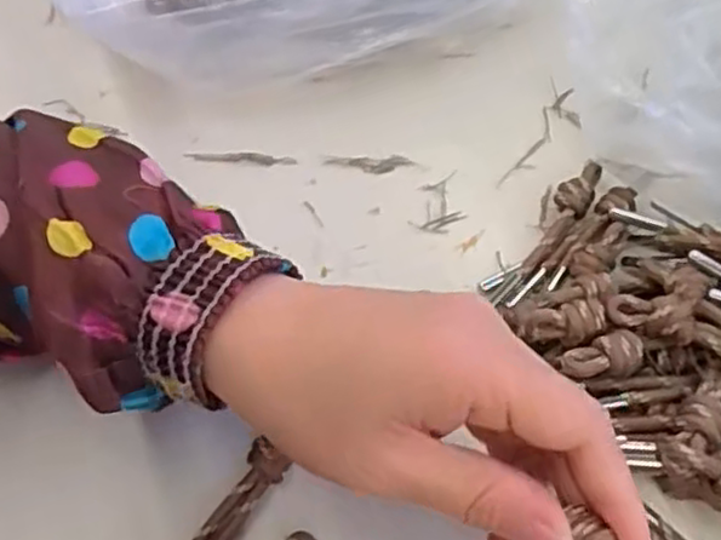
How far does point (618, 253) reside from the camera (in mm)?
338

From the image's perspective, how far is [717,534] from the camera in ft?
0.934

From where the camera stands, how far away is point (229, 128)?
397mm

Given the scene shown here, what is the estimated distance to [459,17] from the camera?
0.387 metres

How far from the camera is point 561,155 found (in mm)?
378

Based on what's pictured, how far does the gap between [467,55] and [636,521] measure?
0.270m

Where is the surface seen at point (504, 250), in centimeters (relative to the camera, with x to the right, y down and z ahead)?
(6.3, -1.0, 35.4)

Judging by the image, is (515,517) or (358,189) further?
(358,189)

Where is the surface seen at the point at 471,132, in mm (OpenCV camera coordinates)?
(55, -68, 392)

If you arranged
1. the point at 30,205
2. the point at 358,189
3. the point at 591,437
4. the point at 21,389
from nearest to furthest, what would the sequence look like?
the point at 591,437, the point at 30,205, the point at 21,389, the point at 358,189

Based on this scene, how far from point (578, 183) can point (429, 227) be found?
0.223ft

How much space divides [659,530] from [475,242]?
13.4 cm

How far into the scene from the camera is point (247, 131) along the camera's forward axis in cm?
39.6

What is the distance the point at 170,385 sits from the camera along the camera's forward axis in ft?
0.853

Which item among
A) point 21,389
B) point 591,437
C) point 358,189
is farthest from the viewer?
point 358,189

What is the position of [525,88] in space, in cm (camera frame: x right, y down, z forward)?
(8.4, -9.3, 40.5)

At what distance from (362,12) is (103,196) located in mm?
171

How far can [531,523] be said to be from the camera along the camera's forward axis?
0.736 ft

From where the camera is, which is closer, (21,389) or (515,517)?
(515,517)

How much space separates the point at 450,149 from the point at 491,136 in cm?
2.2

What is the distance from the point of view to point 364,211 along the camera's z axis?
14.56 inches

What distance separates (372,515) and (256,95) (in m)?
0.210

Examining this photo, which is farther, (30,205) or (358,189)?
(358,189)
